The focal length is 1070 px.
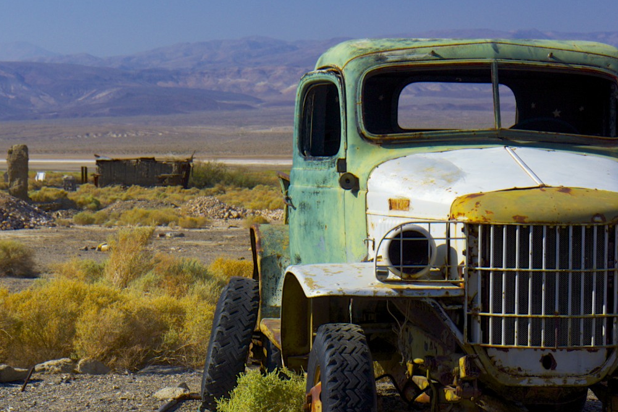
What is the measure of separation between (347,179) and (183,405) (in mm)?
3114

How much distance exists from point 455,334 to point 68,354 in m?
6.56

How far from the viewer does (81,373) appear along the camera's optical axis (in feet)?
34.1

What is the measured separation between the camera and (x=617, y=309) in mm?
5589

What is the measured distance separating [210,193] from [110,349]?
32.9 metres

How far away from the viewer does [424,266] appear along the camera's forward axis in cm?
562

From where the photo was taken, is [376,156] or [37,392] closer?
[376,156]

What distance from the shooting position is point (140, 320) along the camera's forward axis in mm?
11141

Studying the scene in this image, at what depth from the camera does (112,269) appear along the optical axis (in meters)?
16.3

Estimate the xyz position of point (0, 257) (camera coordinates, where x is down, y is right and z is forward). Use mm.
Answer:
(958, -5746, 19563)

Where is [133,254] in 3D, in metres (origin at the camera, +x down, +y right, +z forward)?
(0.76, -2.74, 16.50)

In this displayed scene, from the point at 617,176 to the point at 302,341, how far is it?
7.33 feet

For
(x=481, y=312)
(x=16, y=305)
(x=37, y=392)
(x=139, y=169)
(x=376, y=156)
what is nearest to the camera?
(x=481, y=312)

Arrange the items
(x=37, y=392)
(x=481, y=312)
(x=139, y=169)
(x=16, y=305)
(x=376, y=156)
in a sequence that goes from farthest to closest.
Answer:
(x=139, y=169), (x=16, y=305), (x=37, y=392), (x=376, y=156), (x=481, y=312)

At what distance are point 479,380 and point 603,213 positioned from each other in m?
1.18

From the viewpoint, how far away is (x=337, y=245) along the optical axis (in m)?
7.07

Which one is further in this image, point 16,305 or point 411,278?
point 16,305

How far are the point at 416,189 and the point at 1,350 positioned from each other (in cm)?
641

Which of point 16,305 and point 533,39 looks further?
point 16,305

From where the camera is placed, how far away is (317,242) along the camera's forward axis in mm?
7590

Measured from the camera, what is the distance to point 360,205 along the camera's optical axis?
668cm

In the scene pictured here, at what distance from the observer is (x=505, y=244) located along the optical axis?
18.1 feet

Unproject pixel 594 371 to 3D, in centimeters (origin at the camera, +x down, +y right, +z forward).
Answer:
(86, 148, 564)
